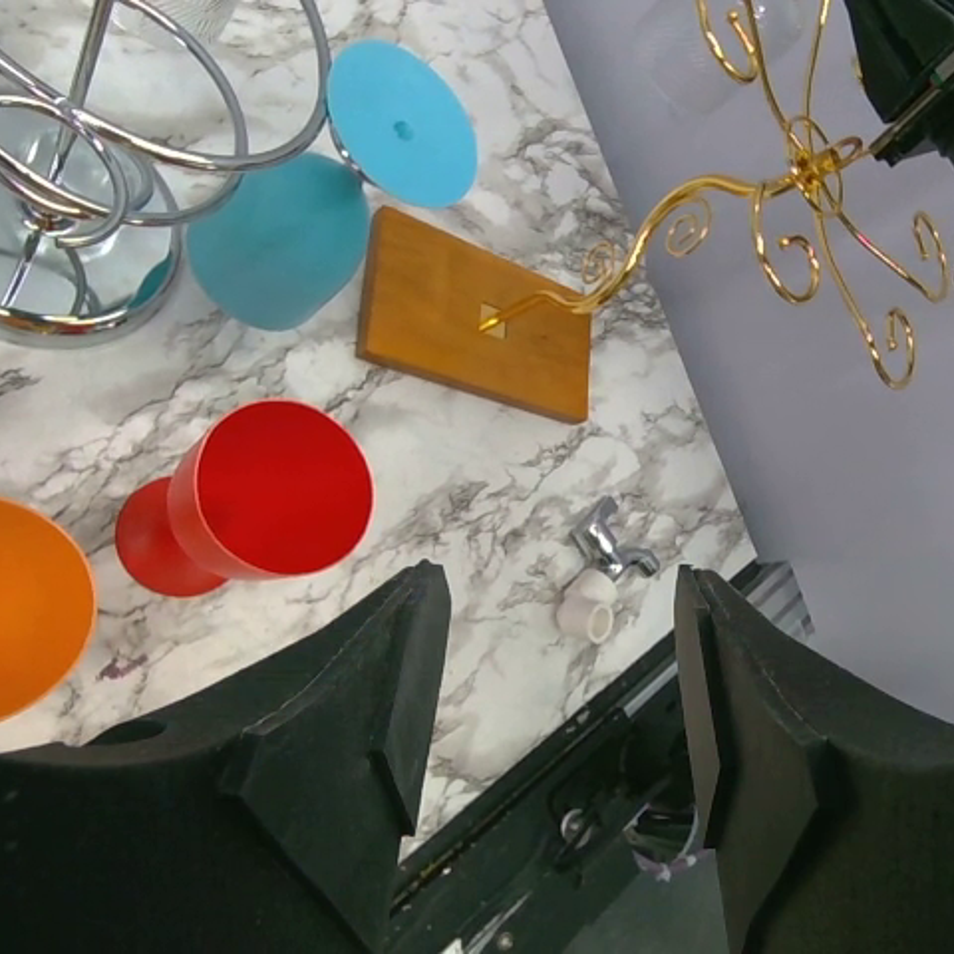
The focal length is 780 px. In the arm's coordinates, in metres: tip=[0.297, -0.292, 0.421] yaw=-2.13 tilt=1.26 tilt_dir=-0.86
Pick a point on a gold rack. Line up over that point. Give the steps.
Gold rack: pixel (819, 159)
Going straight down, the gripper lands at: (100, 660)
Error right in the picture ≈ 0.236 m
Error up in the picture ≈ 0.258 m
Picture right, in the arm's axes = (cos(yaw), sin(yaw)) = (cos(-2.13), sin(-2.13)) = (-0.531, -0.848)
Picture up, in the arm's axes = (-sin(yaw), cos(yaw)) = (0.848, -0.531)
Move = error right · picture right + error up · picture up = 0.236 · (-0.531, -0.848) + 0.258 · (0.848, -0.531) = (0.093, -0.337) m
Goal = tip + move = (0.297, -0.292) + (0.093, -0.337) = (0.390, -0.629) m
Length of the move = √(0.093² + (-0.337)²) = 0.350 m
Lined up already (within 0.02 m)? 0.350 ≥ 0.02, so no
